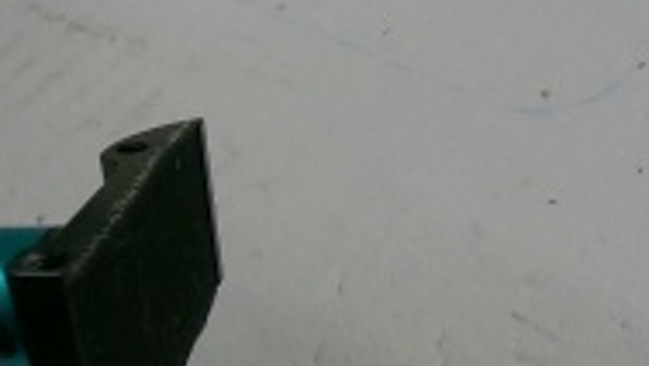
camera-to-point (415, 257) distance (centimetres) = 18.8
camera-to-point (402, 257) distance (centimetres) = 18.9
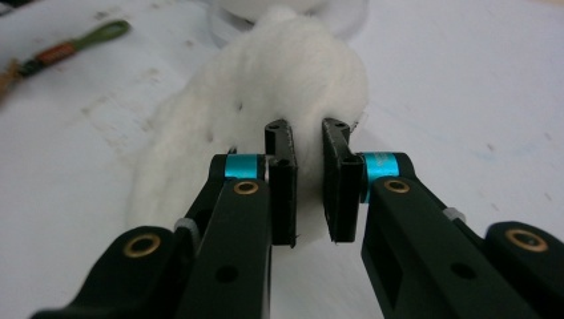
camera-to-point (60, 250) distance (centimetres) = 17.4
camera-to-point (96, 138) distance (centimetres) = 23.0
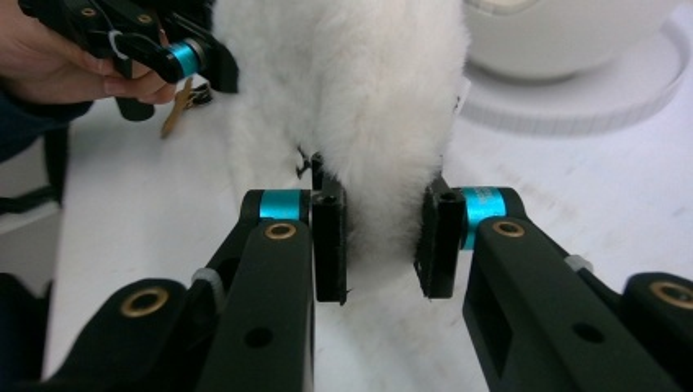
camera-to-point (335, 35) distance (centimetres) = 9.5
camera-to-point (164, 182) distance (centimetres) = 25.4
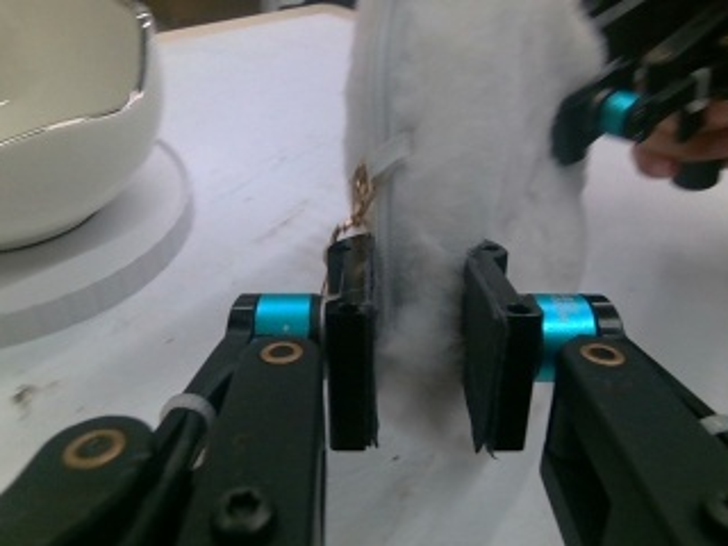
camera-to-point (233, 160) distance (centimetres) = 30.3
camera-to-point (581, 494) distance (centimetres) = 7.1
